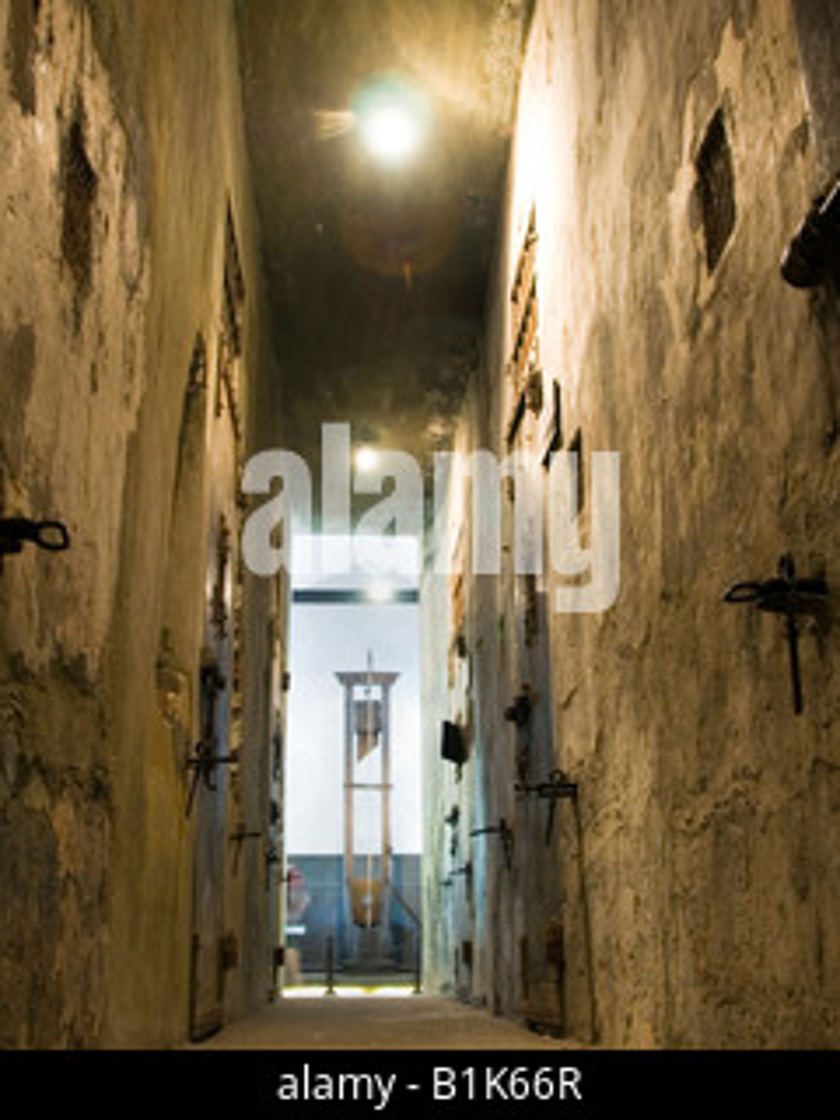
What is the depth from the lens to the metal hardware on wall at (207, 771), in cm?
471.5
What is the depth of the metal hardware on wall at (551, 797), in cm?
468.0
